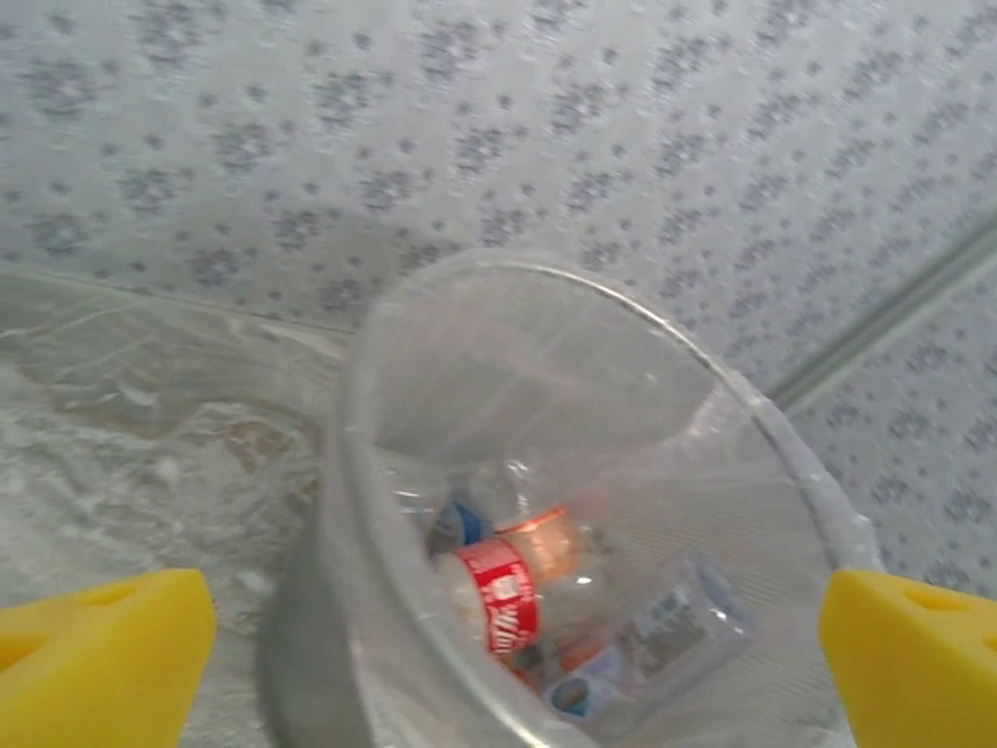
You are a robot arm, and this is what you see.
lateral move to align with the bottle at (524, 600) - right 0.6 cm
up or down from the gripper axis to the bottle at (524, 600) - down
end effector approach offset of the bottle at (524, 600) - 17.0 cm
